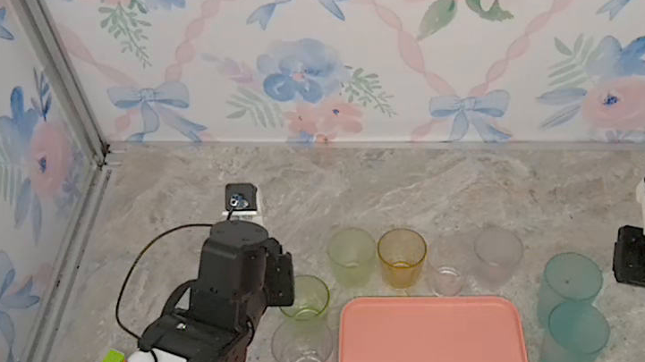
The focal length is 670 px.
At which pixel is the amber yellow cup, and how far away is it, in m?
(394, 245), 1.047 m
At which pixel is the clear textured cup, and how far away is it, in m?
(499, 252), 1.000 m
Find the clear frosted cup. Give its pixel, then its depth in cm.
(449, 271), 106.1 cm
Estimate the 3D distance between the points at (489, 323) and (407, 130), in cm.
43.6
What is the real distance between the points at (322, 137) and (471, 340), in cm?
51.0
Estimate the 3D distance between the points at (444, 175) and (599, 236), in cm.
28.9
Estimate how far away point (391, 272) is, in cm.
100.1
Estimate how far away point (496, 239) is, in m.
1.019
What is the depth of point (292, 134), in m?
1.267
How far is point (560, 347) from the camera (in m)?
0.858
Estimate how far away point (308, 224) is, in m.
1.137
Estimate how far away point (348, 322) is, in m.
1.004
